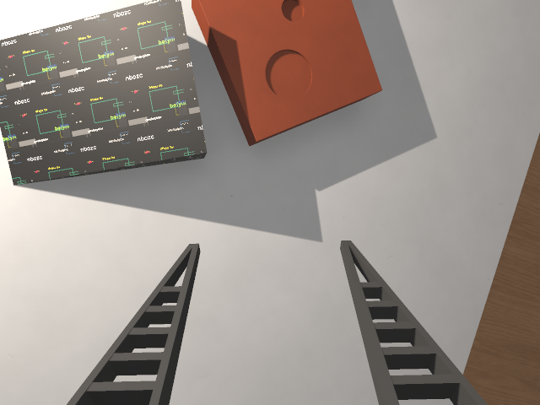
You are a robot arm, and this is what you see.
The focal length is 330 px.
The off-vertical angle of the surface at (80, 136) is 68°.
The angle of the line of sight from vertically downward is 13°.
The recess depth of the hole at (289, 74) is 0.4 cm.
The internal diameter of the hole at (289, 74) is 5.2 cm.
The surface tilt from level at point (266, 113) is 0°.
